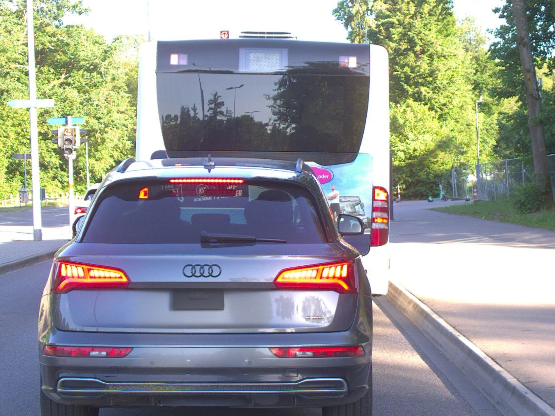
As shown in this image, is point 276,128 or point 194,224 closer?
point 194,224

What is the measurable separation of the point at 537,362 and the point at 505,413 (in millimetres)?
1061

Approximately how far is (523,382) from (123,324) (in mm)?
3308

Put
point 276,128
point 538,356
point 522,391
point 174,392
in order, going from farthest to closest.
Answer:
1. point 276,128
2. point 538,356
3. point 522,391
4. point 174,392

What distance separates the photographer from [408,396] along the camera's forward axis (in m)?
9.12

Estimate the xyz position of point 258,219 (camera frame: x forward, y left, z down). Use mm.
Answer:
(6797, 100, 64)

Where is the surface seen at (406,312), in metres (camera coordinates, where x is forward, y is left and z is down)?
(14.89, -1.51, 1.21)

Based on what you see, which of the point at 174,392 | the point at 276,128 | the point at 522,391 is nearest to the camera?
the point at 174,392

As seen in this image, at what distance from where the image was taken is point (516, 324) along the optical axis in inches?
465

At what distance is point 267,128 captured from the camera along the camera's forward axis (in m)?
12.3

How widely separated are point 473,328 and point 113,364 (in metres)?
5.75

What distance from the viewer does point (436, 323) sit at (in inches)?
502

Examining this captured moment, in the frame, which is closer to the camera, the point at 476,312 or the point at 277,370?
the point at 277,370

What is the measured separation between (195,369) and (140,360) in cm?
29

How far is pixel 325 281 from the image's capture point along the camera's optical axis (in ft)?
21.8

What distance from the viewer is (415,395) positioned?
909cm

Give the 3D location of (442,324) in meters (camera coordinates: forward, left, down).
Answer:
(12.31, -1.60, 1.12)

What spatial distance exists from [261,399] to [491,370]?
11.1 feet

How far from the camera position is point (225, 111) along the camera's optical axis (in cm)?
1234

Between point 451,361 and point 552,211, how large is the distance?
2853cm

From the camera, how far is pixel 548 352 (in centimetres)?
995

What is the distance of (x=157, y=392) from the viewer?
21.4 ft

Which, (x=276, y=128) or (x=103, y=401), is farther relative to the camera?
(x=276, y=128)
